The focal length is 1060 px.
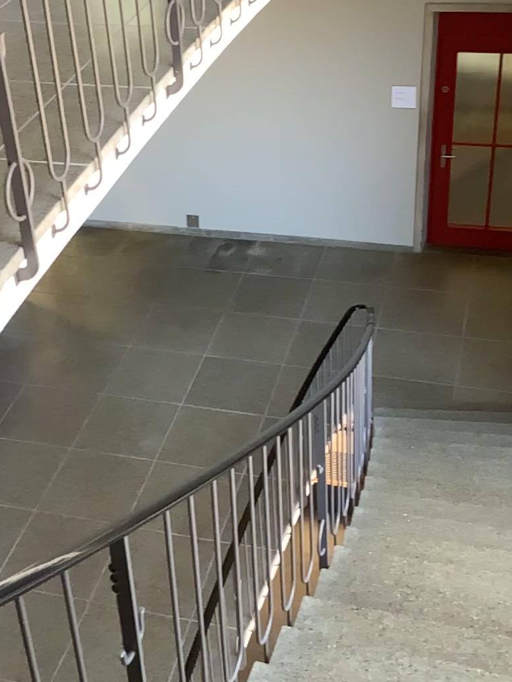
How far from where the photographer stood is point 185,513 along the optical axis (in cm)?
266

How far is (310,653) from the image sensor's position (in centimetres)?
363

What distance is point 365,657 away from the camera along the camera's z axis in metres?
3.66

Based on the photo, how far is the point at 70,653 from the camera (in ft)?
6.97

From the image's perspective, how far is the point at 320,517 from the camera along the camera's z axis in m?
4.24

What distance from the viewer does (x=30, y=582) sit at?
1.93 metres

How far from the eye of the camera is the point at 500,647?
3855 millimetres
